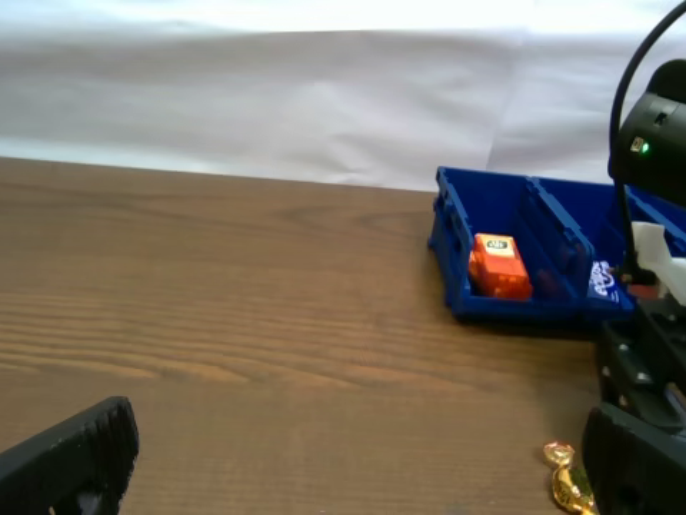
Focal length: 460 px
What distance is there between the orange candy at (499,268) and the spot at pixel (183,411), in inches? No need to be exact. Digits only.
11

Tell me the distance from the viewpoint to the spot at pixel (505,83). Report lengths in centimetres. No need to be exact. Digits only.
55

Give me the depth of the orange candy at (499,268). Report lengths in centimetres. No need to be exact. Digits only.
39

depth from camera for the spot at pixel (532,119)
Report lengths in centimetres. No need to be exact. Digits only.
57

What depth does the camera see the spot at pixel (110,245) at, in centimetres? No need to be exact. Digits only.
45

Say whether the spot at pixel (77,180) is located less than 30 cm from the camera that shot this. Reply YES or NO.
NO

